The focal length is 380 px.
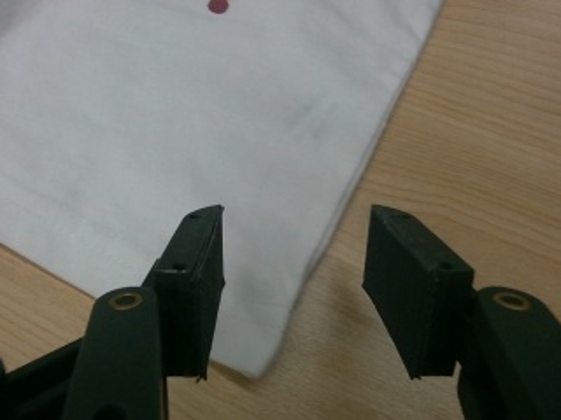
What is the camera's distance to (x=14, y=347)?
109 millimetres

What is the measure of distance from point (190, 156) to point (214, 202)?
2.1 centimetres

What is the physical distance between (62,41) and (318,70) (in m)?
0.112

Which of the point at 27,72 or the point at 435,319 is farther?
the point at 27,72

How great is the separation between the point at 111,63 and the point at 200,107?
45 millimetres

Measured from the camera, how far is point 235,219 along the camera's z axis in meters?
0.131

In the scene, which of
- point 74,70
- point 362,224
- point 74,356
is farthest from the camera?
point 74,70

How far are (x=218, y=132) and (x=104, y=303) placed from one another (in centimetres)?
9.5

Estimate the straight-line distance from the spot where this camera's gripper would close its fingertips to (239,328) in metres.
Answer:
0.034

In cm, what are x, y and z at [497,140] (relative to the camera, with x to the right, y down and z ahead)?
(8.4, -2.7, 15.2)

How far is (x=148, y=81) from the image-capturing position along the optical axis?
0.154 meters

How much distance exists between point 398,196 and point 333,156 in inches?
1.09

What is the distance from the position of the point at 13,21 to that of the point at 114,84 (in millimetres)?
63

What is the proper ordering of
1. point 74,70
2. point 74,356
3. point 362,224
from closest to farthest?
point 74,356 → point 362,224 → point 74,70

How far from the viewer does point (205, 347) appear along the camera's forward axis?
7.3 centimetres

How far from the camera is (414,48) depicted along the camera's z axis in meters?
0.171

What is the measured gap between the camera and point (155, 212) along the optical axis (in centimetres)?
13.0

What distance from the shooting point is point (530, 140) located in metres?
0.153

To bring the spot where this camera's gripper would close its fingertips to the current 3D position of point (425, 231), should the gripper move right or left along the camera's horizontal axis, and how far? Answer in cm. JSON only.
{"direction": "right", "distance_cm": 2.7}

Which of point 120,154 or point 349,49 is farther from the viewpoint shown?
point 349,49

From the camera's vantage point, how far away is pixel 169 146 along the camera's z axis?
142 mm

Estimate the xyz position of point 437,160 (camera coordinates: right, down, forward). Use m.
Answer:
(0.059, -0.019, 0.146)

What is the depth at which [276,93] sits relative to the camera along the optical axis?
156 mm

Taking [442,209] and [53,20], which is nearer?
[442,209]

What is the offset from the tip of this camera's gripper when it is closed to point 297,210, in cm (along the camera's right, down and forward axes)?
(0.2, -0.6, 2.1)

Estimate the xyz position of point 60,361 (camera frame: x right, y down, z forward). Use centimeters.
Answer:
(-3.5, 2.4, 5.9)

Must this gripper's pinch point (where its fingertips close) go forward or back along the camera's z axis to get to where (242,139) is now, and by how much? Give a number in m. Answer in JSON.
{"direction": "forward", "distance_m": 0.033}
